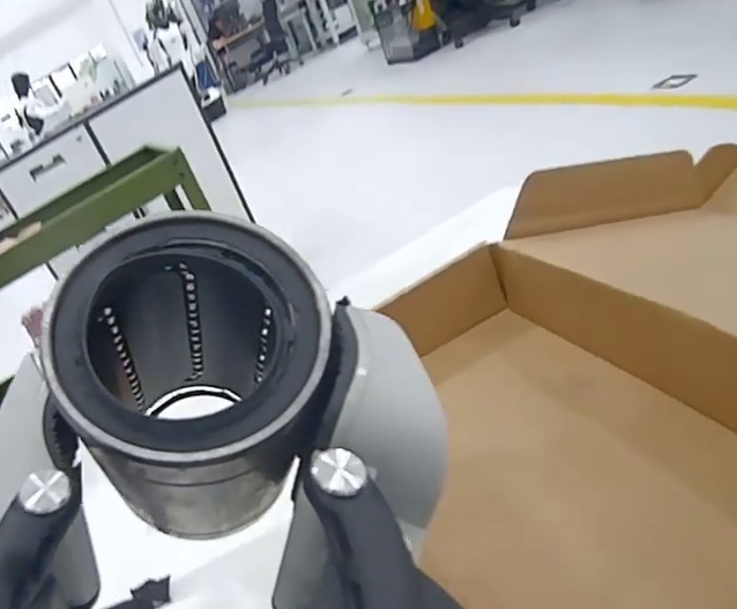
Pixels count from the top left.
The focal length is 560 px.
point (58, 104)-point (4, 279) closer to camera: point (4, 279)
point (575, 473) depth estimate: 36.6 cm
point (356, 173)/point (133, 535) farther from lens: point (356, 173)
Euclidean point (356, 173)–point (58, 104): 380.7 cm
